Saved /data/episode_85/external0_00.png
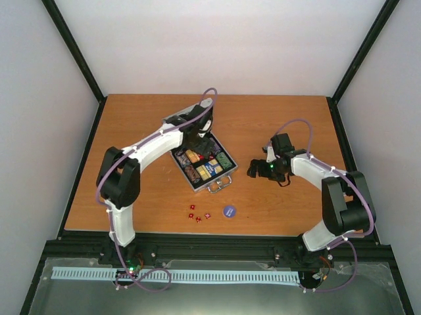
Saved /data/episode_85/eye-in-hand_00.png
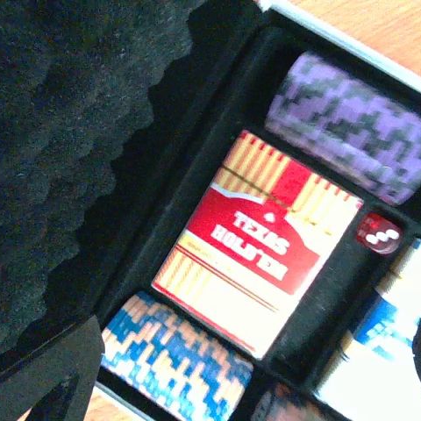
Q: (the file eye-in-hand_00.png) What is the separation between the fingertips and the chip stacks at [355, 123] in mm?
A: 93
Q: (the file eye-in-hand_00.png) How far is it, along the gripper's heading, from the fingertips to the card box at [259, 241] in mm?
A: 71
